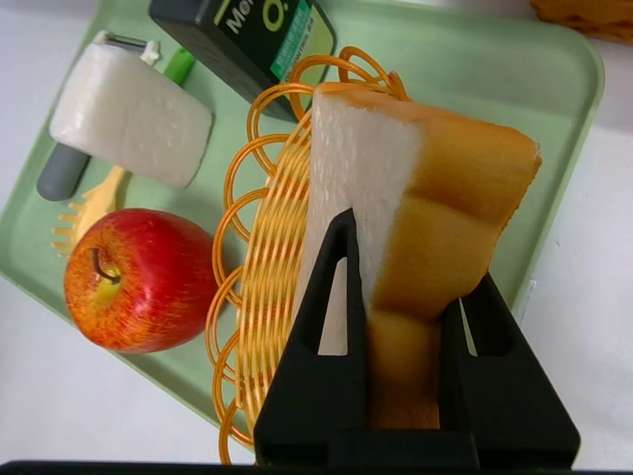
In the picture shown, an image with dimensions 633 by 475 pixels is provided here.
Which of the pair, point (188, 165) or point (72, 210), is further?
point (72, 210)

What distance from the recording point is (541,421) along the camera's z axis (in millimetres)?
70

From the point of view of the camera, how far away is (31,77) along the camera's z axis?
1.350 feet

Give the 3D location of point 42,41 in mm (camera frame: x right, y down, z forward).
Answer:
(-252, -181, 420)

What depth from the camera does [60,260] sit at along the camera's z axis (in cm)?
33.5

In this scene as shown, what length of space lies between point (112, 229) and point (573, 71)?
0.25 meters

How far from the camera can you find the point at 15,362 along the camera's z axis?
339 mm

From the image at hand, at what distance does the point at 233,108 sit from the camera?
0.31 m

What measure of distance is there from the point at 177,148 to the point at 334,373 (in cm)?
23.5

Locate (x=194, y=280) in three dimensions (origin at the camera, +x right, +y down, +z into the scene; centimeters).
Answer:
(-6.2, 2.2, 22.6)

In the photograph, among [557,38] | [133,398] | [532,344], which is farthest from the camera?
[133,398]

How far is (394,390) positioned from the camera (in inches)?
3.75

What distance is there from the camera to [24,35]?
0.43 m

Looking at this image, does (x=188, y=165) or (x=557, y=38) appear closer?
(x=557, y=38)

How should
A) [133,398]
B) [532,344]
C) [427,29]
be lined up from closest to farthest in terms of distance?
[532,344], [427,29], [133,398]

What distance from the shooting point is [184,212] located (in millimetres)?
299

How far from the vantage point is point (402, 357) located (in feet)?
0.31

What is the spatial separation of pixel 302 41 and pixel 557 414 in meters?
0.23

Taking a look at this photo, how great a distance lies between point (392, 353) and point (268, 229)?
128 mm

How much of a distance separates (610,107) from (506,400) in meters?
0.20

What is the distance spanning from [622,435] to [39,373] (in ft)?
1.20

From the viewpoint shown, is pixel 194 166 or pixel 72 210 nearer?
pixel 194 166

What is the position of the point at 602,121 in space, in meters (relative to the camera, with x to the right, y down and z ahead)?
(0.149, -0.060, 0.210)
